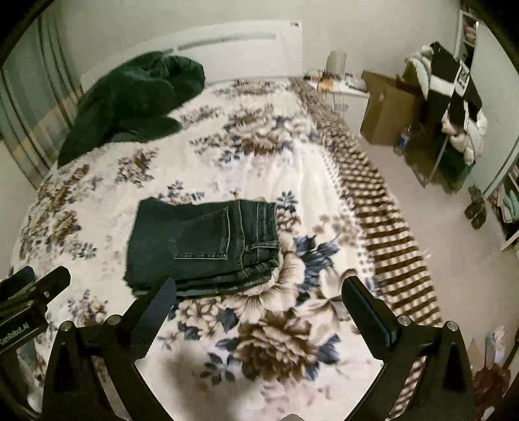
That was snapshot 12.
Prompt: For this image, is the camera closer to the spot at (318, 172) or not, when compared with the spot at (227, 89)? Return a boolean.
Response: true

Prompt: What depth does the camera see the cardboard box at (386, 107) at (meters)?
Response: 1.22

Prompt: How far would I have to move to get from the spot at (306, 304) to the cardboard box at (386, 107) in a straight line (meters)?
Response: 1.71

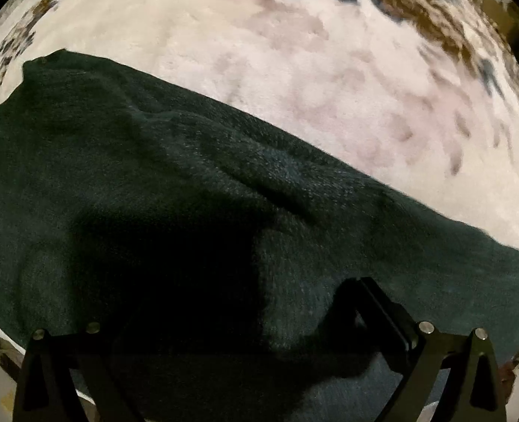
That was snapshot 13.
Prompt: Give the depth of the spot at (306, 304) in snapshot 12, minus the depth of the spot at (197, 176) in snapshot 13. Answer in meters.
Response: 0.29

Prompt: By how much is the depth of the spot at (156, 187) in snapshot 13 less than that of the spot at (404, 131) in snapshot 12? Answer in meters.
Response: 1.26

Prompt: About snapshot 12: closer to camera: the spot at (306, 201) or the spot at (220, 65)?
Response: spot at (306, 201)

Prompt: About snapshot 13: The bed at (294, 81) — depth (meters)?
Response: 0.10

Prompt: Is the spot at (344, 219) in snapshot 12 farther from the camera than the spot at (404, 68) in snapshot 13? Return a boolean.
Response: true

